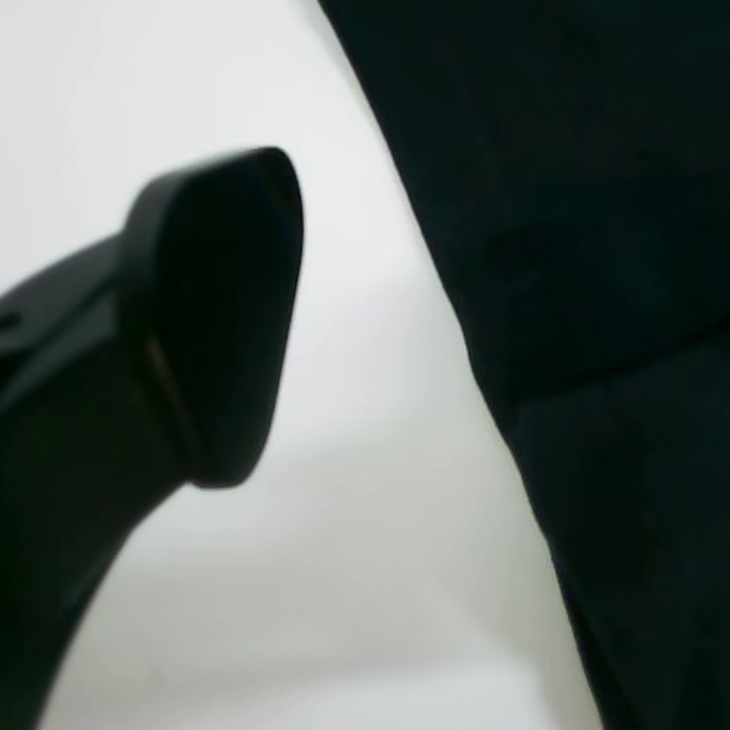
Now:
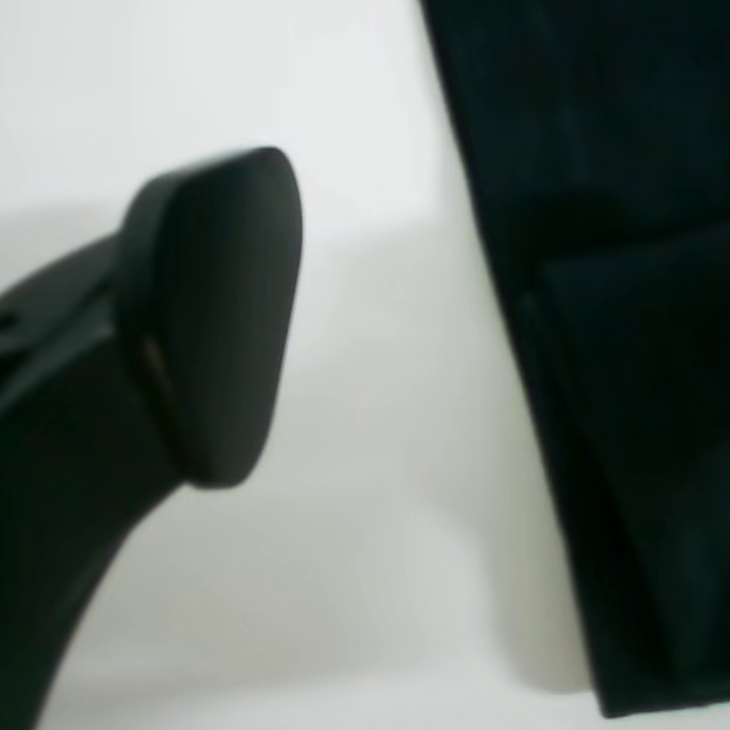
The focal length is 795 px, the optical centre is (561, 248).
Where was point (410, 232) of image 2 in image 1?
[450, 391]
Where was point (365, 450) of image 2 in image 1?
[444, 570]
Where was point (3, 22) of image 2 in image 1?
hidden
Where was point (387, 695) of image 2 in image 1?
out of view
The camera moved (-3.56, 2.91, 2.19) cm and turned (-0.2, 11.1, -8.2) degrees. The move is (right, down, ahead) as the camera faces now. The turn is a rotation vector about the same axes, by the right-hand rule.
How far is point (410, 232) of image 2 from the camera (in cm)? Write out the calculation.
In image 1: (450, 391)
Lens distortion: small
With the camera's turn undone = (450, 391) rotated by (0.2, -11.1, 8.2) degrees = (267, 366)
Parallax in x = 267 - 410 = -143 px
Pixels from centre = 267 - 561 = -294 px
Depth = (focal length * move right - pixels from centre * move ahead) / parallax = (795 * (-3.56) - (-294) * 2.19) / (-143) = (-2830.2 - (-643.86)) / (-143) = -2186.34 / (-143) = 15.3 cm
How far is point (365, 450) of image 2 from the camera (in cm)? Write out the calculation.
In image 1: (444, 570)
Lens distortion: small
With the camera's turn undone = (444, 570) rotated by (0.2, -11.1, 8.2) degrees = (232, 552)
Parallax in x = 232 - 365 = -133 px
Pixels from centre = 232 - 561 = -329 px
Depth = (focal length * move right - pixels from centre * move ahead) / parallax = (795 * (-3.56) - (-329) * 2.19) / (-133) = (-2830.2 - (-720.51)) / (-133) = -2109.69 / (-133) = 15.9 cm
